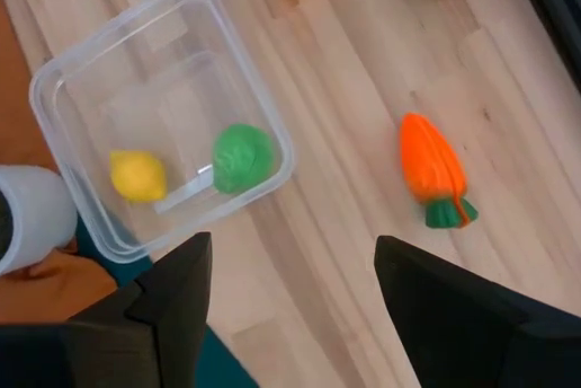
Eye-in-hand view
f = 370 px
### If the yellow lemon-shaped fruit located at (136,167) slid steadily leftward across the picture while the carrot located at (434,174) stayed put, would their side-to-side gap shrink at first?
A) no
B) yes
A

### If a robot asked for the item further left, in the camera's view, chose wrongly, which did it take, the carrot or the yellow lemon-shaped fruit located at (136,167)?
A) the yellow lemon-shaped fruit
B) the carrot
B

